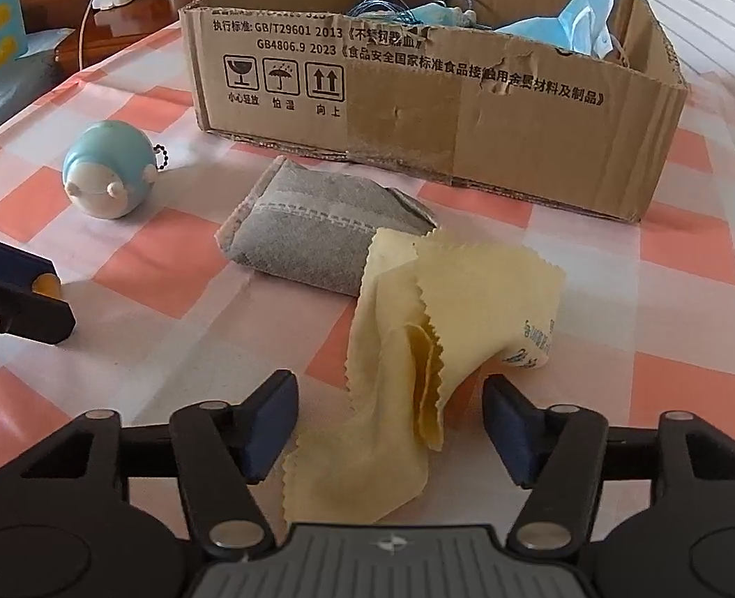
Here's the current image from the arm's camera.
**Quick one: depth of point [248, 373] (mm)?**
178 mm

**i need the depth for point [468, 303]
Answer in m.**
0.138 m

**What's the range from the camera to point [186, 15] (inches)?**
9.2 in

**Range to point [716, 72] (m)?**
0.426 m

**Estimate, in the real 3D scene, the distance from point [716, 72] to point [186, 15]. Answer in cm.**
51.6 cm

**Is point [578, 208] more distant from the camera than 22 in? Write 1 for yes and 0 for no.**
0

